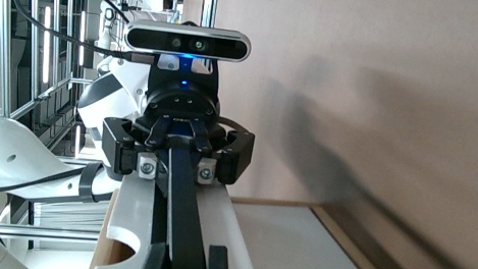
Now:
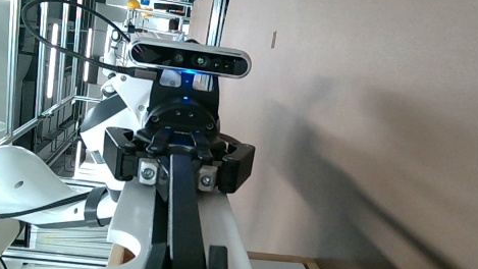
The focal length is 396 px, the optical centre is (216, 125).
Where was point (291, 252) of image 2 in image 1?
[297, 198]
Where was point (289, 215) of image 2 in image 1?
[296, 162]
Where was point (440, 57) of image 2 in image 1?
out of view
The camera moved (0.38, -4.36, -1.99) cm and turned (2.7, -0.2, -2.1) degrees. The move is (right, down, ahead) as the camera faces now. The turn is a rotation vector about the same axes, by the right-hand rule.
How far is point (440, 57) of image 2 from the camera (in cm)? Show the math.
Same point in image 1: out of view, so can't triangulate
Depth by eye ≈ 26.2 cm
